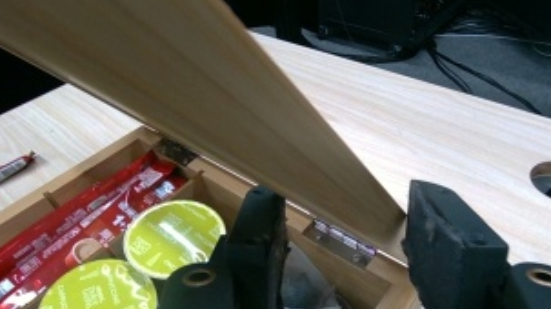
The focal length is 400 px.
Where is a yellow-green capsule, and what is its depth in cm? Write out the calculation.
Position in the image: (173, 233)
Opposite edges: (125, 257), (218, 216)
Apparent size = √((218 − 125)² + (257 − 216)²) = 102 px
Actual size ≈ 5.2 cm
Distance = focal length × actual size ÷ apparent size = 400 × 5.2 ÷ 102 = 20.4 cm
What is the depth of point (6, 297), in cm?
19.7
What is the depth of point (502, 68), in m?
1.68
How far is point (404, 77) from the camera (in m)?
0.46
